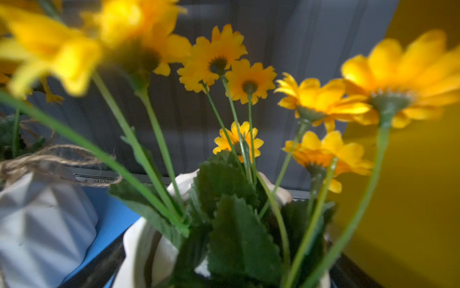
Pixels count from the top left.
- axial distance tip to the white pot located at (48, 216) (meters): 0.014
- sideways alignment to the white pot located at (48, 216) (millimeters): 122 left
